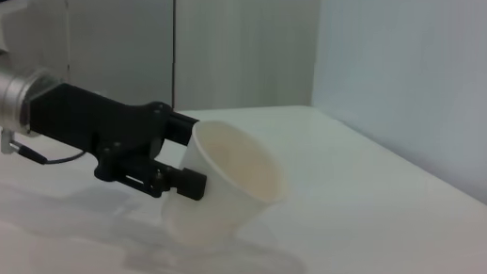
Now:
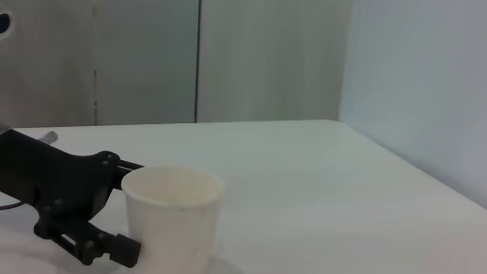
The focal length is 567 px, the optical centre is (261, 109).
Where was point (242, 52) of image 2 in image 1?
[217, 42]
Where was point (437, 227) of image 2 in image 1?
[404, 205]
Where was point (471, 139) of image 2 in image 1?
[437, 120]
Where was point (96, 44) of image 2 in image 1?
[69, 37]
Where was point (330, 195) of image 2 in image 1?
[302, 177]
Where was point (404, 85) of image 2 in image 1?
[373, 70]
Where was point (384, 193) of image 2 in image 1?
[355, 174]
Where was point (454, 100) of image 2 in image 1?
[420, 83]
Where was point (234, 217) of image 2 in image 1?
hidden
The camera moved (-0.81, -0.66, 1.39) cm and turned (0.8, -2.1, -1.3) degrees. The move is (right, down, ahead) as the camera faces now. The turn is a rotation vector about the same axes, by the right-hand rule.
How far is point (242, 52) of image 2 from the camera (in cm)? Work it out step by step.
In image 1: (217, 42)
Lens distortion: small
With the camera's turn undone = (217, 42) rotated by (-0.8, 2.1, 1.3) degrees = (239, 49)
Parallax in x = 239 - 242 = -3 px, too small to triangulate
Depth ~ 166.7 cm
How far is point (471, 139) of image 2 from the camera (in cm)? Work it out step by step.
In image 1: (437, 120)
Lens distortion: small
With the camera's turn undone = (437, 120) rotated by (-0.8, 2.1, 1.3) degrees = (460, 132)
Parallax in x = 460 - 471 = -11 px
Pixels from centre = 460 - 261 = 199 px
Depth = (focal length * move right - pixels from centre * move ahead) / parallax = (567 * (-0.81) - 199 * 1.39) / (-11) = (-459.27 - 276.61) / (-11) = -735.88 / (-11) = 66.9 cm
